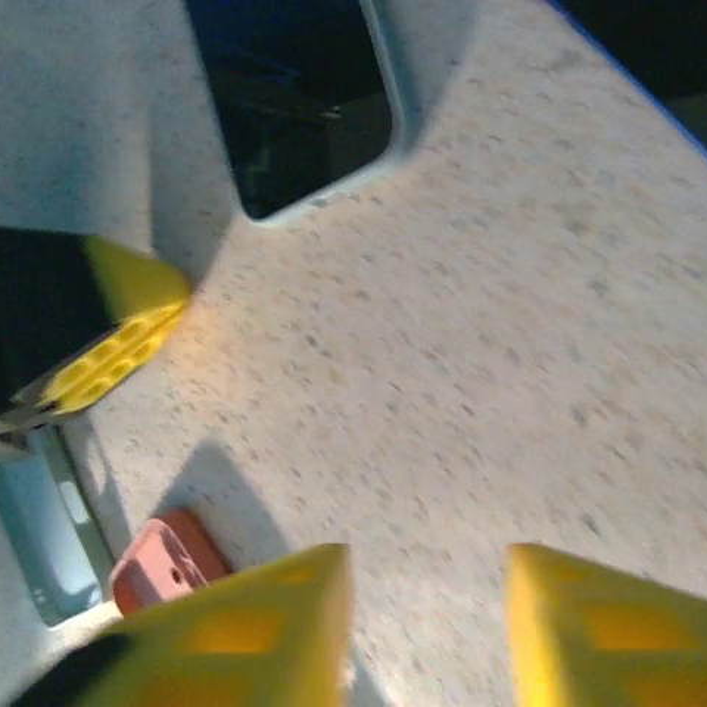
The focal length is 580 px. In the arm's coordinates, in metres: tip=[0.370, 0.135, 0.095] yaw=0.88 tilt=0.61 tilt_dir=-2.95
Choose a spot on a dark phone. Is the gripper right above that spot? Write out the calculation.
Dark phone: at (301, 103)
Going straight down, the gripper lands at: (567, 453)
Error right in the picture: about -0.085 m
Error up in the picture: about 0.110 m
Picture right, in the arm's axes = (cos(yaw), sin(yaw)) = (cos(0.88), sin(0.88)) = (0.637, 0.771)
Picture up, in the arm's axes = (-sin(yaw), cos(yaw)) = (-0.771, 0.637)
Move = error right * picture right + error up * picture up = -0.085 * (0.637, 0.771) + 0.110 * (-0.771, 0.637) = (-0.139, 0.005) m
Target = tip + move = (0.370, 0.135) + (-0.139, 0.005) = (0.231, 0.140) m
Length of the move = sqrt((-0.139)^2 + 0.005^2) = 0.139 m
Lined up (within 0.02 m)? 0.139 >= 0.02, so no
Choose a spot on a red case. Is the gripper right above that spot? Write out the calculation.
Red case: at (168, 563)
Going straight down, the gripper lands at: (567, 453)
Error right in the picture: about -0.182 m
Error up in the picture: about -0.072 m
Picture right, in the arm's axes = (cos(yaw), sin(yaw)) = (cos(0.88), sin(0.88)) = (0.637, 0.771)
Picture up, in the arm's axes = (-sin(yaw), cos(yaw)) = (-0.771, 0.637)
Move = error right * picture right + error up * picture up = -0.182 * (0.637, 0.771) + (-0.072) * (-0.771, 0.637) = (-0.060, -0.186) m
Target = tip + move = (0.370, 0.135) + (-0.060, -0.186) = (0.310, -0.051) m
Length of the move = sqrt((-0.060)^2 + (-0.186)^2) = 0.195 m
Lined up (within 0.02 m)? 0.195 >= 0.02, so no
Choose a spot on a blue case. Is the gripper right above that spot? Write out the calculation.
Blue case: at (43, 545)
Going straight down, the gripper lands at: (567, 453)
Error right in the picture: about -0.292 m
Error up in the picture: about -0.086 m
Picture right, in the arm's axes = (cos(yaw), sin(yaw)) = (cos(0.88), sin(0.88)) = (0.637, 0.771)
Picture up, in the arm's axes = (-sin(yaw), cos(yaw)) = (-0.771, 0.637)
Move = error right * picture right + error up * picture up = -0.292 * (0.637, 0.771) + (-0.086) * (-0.771, 0.637) = (-0.120, -0.280) m
Target = tip + move = (0.370, 0.135) + (-0.120, -0.280) = (0.250, -0.145) m
Length of the move = sqrt((-0.120)^2 + (-0.280)^2) = 0.305 m
Lined up (within 0.02 m)? 0.305 >= 0.02, so no
